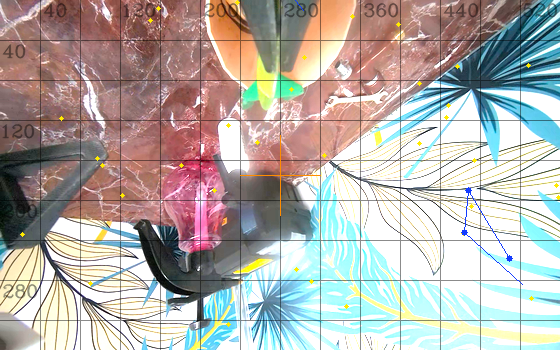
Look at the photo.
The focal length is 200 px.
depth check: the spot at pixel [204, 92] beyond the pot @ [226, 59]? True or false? True
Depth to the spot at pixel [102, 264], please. Roughly 54.1 cm
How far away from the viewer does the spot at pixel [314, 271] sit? Roughly 60.1 cm
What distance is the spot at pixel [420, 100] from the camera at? Roughly 49.9 cm
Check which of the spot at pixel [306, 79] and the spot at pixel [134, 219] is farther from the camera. The spot at pixel [134, 219]
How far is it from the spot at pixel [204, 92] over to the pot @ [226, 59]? Roughly 16.3 cm
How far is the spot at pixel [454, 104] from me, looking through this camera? Roughly 45.0 cm
